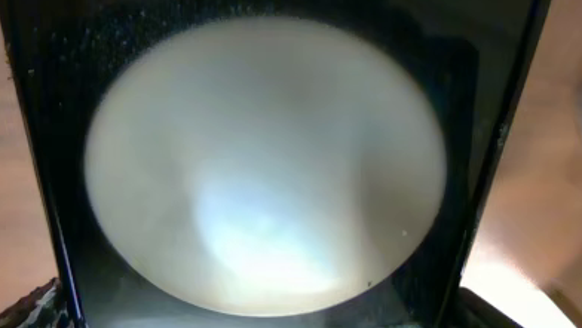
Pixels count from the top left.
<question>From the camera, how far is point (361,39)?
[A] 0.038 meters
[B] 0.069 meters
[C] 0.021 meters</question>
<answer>B</answer>
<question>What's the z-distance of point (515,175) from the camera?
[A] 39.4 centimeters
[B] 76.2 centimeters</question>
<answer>A</answer>
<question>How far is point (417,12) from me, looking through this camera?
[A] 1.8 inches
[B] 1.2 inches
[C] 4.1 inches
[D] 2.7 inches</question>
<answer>D</answer>
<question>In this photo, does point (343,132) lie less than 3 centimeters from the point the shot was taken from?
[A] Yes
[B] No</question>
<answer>B</answer>
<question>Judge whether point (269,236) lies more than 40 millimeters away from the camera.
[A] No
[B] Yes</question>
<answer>B</answer>
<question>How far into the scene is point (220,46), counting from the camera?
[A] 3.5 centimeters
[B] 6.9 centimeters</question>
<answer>B</answer>
